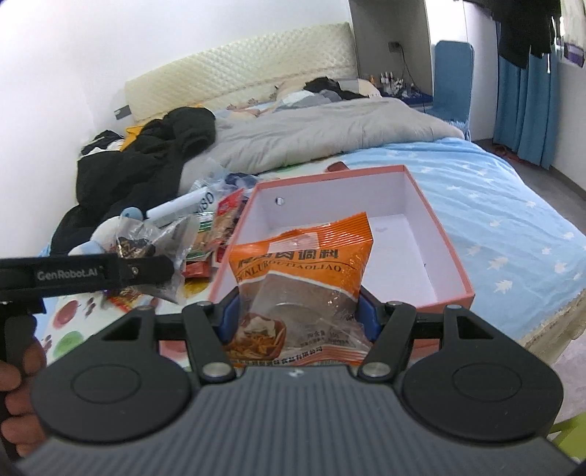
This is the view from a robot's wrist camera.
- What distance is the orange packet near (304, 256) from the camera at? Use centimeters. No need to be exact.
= 14
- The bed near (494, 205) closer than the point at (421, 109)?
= Yes.
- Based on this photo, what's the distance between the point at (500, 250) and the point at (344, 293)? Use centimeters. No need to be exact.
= 46
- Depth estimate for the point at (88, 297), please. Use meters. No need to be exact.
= 0.52
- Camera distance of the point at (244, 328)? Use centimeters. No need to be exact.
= 12
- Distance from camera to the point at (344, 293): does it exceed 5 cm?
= Yes.
